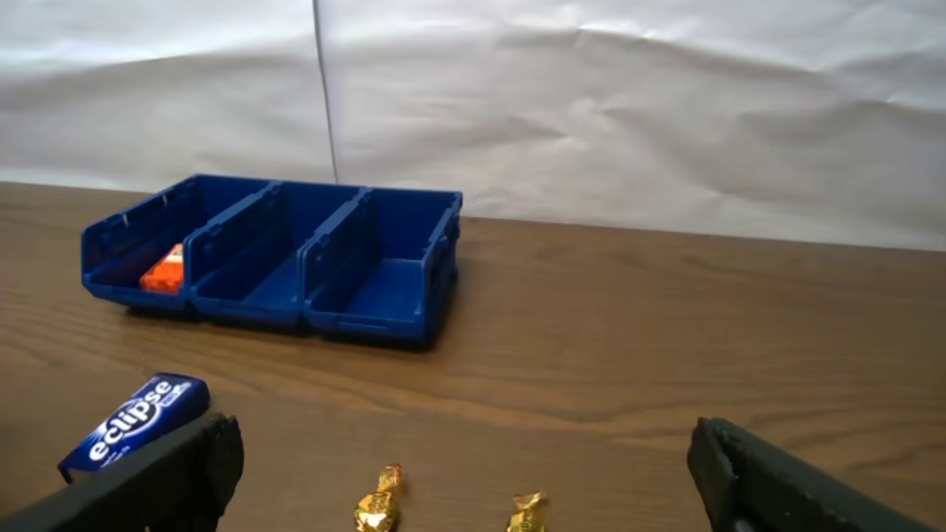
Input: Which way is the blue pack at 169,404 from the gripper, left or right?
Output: left
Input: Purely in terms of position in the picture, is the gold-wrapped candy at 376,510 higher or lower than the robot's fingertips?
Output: lower
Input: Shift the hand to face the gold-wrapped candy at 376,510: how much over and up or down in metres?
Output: left 0.053 metres, down 0.164 metres
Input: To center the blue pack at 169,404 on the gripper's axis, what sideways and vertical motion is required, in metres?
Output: left 0.190 metres, down 0.141 metres
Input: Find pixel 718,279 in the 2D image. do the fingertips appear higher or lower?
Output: lower
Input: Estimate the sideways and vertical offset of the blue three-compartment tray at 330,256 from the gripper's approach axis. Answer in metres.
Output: left 0.119 metres, down 0.102 metres
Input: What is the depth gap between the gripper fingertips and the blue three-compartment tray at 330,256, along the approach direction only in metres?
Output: 0.276 metres
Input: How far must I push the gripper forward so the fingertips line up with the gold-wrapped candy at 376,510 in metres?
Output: 0.094 metres
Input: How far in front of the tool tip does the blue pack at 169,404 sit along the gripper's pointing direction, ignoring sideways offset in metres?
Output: 0.147 metres
